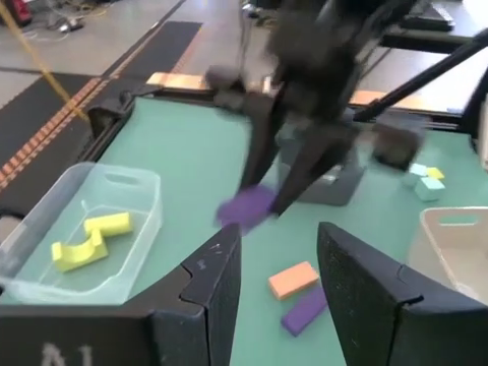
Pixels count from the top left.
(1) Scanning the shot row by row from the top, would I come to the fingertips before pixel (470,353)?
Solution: Yes.
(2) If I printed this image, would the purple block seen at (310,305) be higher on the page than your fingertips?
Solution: No.
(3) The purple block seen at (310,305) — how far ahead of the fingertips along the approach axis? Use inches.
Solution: 8.8 inches.
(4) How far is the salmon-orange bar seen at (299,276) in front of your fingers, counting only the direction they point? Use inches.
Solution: 10.2 inches.
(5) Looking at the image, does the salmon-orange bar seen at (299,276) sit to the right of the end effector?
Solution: Yes.
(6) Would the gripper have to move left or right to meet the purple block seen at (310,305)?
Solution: Right.
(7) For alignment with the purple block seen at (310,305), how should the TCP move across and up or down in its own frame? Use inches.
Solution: Right 2.5 inches, down 8.4 inches.
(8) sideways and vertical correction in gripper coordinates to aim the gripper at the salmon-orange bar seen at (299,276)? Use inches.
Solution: Right 2.1 inches, down 7.7 inches.
